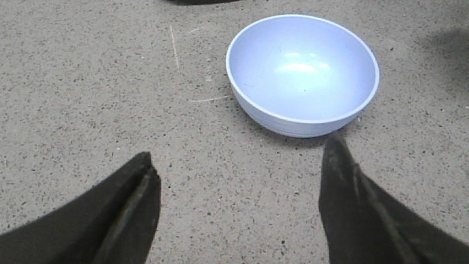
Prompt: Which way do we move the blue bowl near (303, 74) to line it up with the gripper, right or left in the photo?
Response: Left.

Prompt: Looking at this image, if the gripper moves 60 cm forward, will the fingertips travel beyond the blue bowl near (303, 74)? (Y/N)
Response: Y.

